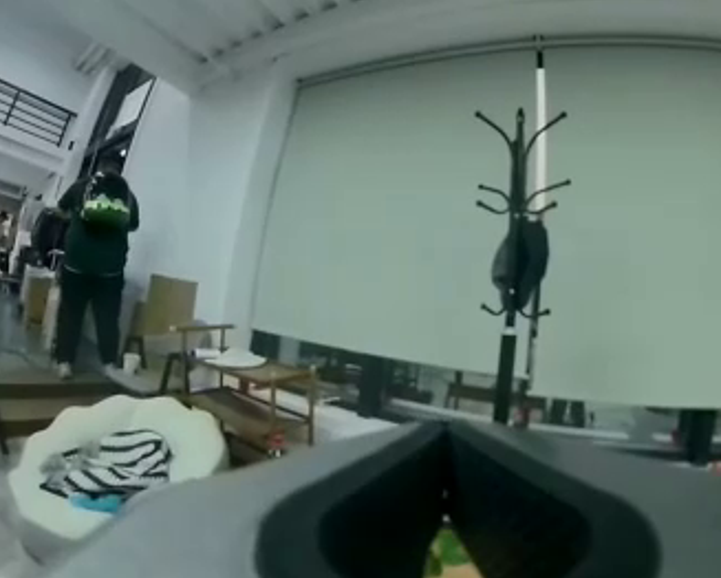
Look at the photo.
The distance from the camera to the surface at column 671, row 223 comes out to 1.08 metres.
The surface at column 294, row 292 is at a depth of 2.14 metres.
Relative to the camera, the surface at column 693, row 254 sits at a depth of 1.03 metres.
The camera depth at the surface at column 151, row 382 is 1.75 metres.
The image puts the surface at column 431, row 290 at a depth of 1.68 metres.
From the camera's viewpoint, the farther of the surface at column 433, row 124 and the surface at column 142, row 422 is the surface at column 433, row 124.
